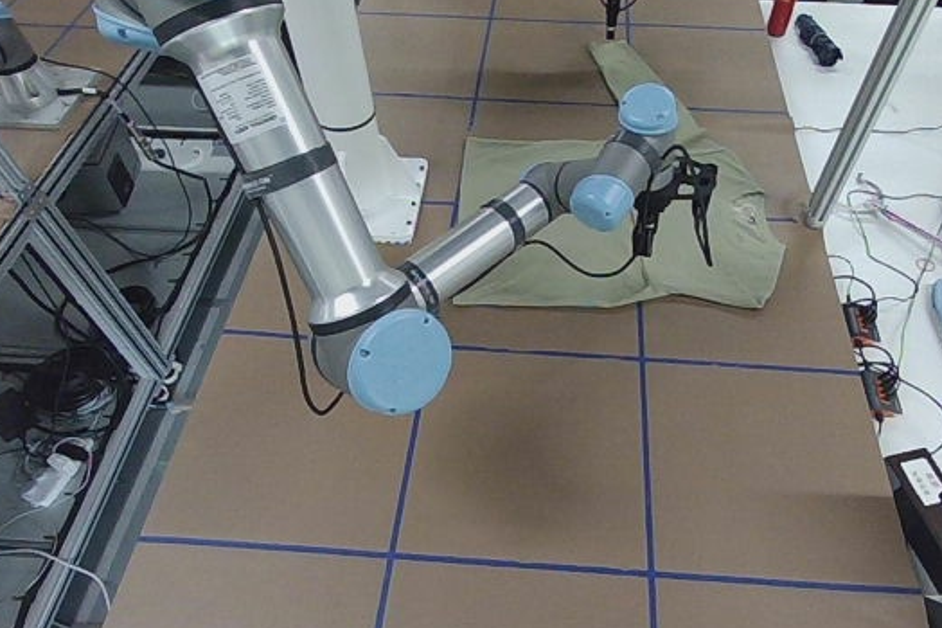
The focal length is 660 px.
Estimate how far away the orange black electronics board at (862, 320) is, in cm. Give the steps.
Real span: about 9.1 cm
Edge pixels: (858, 298), (866, 343)
Span in the image = sqrt((866 - 858)^2 + (343 - 298)^2) = 46 px
Depth = focal length * real span / span in the image = 660 * 9.1 / 46 = 130.6 cm
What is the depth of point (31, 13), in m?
1.994
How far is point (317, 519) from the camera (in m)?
1.058
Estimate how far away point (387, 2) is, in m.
1.998
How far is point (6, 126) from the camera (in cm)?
168.3
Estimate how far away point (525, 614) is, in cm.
97.6
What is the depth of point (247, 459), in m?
1.118
